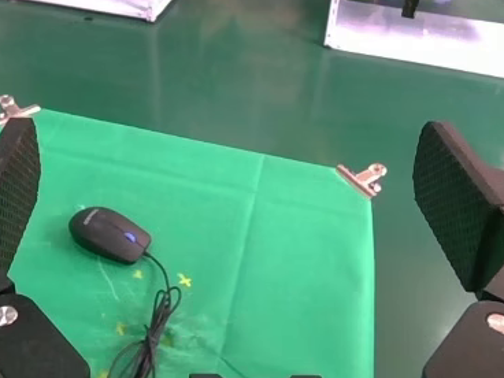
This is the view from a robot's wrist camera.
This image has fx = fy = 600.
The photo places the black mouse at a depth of 27.2 inches.
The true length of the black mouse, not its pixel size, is 3.6 inches.
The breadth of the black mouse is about 2.0 inches.
